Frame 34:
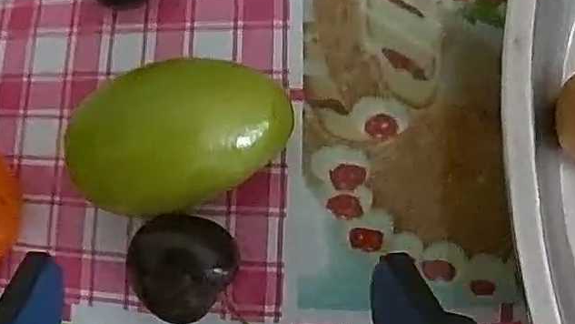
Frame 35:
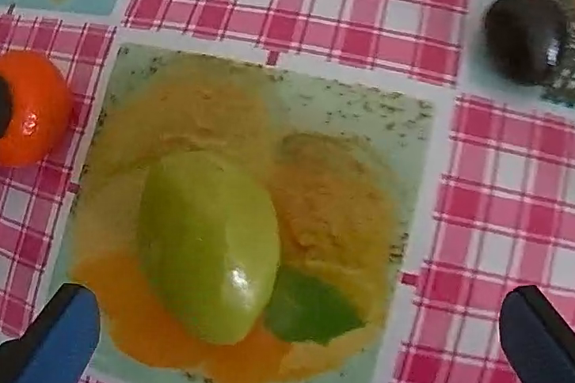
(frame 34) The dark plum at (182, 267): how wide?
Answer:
The estimated width of the dark plum at (182, 267) is 2.6 centimetres.
